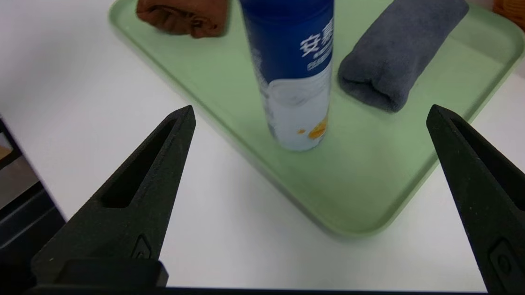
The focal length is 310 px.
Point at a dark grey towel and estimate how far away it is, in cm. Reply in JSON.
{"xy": [395, 50], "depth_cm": 24.3}
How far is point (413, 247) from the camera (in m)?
0.222
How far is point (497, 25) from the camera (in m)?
0.302
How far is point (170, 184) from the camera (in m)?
0.094
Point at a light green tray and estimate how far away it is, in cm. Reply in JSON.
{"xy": [353, 180], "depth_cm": 24.8}
